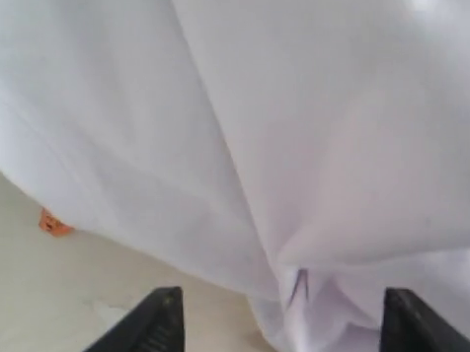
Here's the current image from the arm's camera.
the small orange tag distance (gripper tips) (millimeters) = 172
